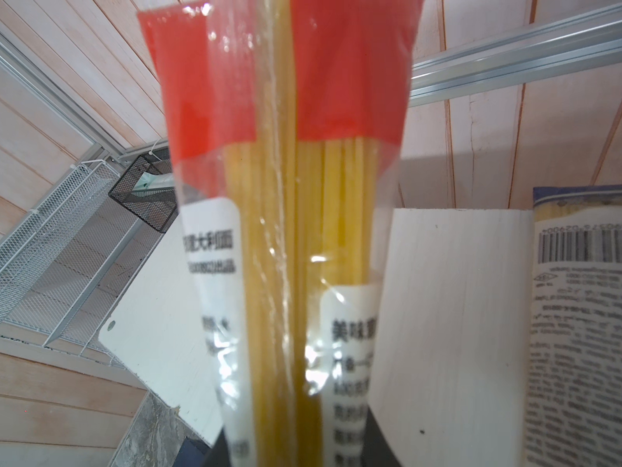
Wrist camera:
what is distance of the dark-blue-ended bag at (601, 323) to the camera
11 cm
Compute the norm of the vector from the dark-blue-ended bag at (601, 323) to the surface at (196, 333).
26 cm
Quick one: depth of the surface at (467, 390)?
14 cm
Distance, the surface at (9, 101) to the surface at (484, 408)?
83 cm
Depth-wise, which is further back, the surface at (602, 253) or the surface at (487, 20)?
the surface at (487, 20)
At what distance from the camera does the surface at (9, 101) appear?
48 cm
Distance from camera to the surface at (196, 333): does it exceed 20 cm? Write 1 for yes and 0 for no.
1
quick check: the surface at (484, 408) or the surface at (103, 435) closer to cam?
the surface at (484, 408)
